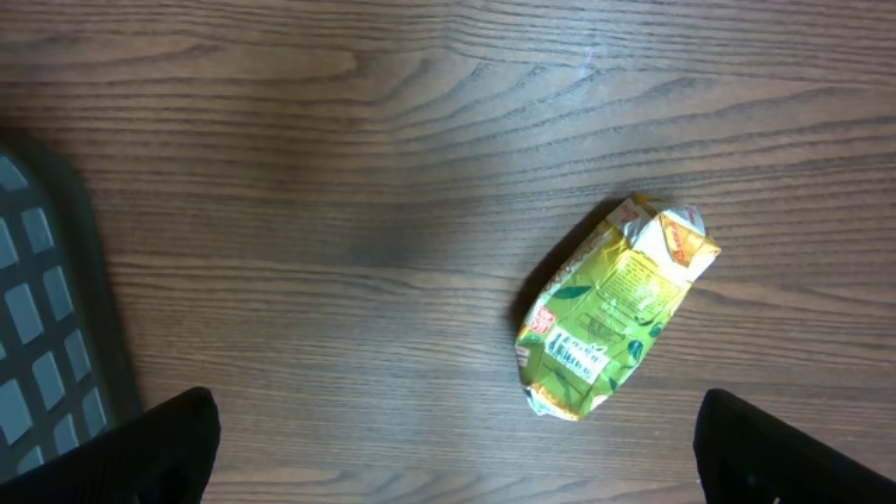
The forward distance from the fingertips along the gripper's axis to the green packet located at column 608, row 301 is 14 centimetres.
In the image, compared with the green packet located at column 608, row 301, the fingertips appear lower.
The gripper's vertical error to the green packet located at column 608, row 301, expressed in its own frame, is 6 centimetres down.
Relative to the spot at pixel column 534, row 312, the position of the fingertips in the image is lower.
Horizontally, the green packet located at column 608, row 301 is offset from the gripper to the right.
